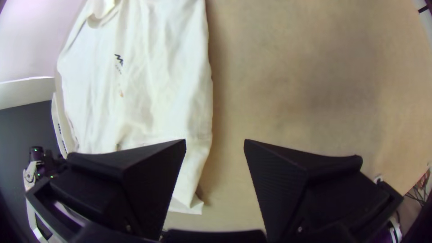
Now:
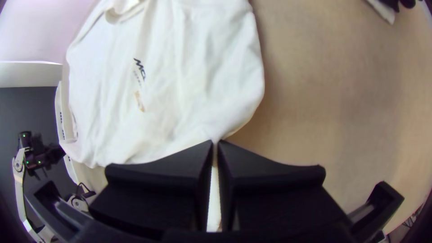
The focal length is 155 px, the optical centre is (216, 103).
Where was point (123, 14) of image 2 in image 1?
[103, 17]
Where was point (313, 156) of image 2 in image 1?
[279, 116]
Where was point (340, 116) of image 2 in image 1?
[300, 73]
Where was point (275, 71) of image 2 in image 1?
[228, 41]
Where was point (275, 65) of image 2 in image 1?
[227, 35]
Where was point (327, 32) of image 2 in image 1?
out of view
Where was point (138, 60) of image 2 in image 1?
[118, 55]
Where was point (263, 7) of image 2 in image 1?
out of view
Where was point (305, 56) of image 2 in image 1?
[255, 23]
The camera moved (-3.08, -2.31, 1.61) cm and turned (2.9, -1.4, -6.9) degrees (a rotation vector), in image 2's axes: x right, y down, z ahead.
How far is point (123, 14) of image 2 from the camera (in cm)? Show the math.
Same point in image 1: (103, 17)
Lens distortion: too large to triangulate
Depth ≈ 22.2 cm
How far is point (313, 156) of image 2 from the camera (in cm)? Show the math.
Same point in image 1: (279, 116)
Lens distortion: too large to triangulate
Depth ≈ 11.7 cm
